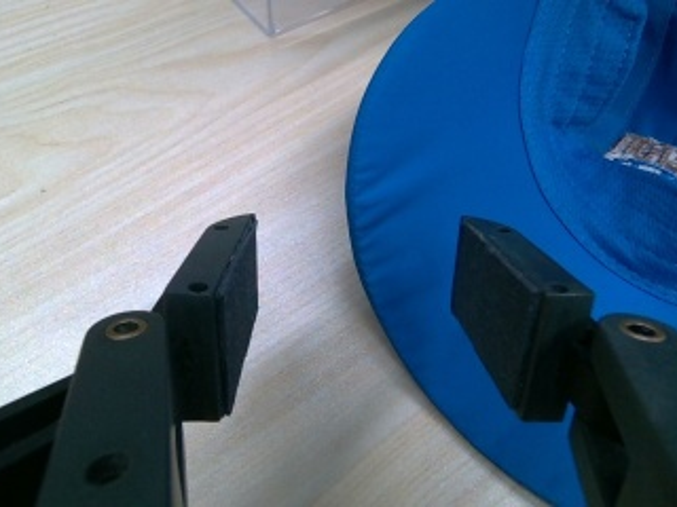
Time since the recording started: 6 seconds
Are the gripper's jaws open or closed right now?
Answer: The gripper is open, with a wide gap between its fingers.
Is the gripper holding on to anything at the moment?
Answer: No, there is nothing held between its fingers.
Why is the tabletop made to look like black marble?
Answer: It isn't; it has a pale wood-grain look.
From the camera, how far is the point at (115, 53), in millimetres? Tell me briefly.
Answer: 175 mm.
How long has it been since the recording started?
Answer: It has been 6 seconds since the recording started.
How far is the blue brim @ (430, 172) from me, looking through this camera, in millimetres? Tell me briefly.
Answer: The depth is 124 mm.
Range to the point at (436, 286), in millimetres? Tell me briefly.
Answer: That's 112 mm.
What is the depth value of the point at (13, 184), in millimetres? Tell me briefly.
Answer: About 142 mm from the camera.
